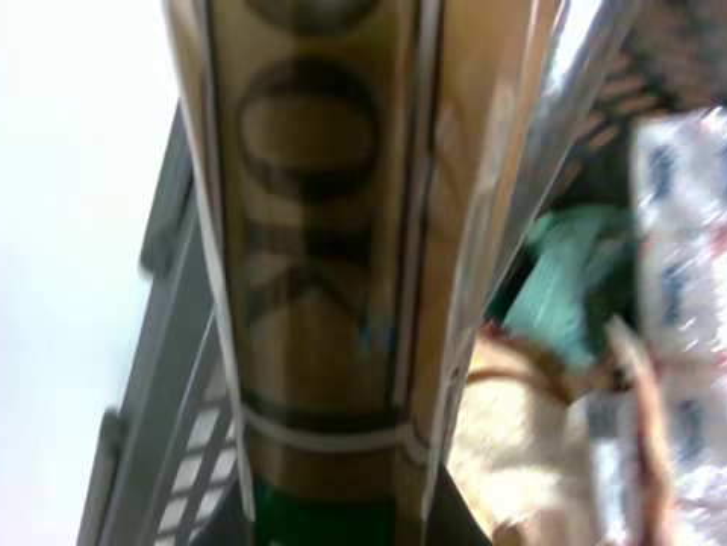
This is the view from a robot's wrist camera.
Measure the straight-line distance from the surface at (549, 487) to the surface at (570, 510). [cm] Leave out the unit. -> 1.2
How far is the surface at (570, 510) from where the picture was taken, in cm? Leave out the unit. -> 22.7
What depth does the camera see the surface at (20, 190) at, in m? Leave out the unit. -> 0.228
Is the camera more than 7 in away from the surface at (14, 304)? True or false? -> True.
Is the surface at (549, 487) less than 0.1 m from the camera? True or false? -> False.
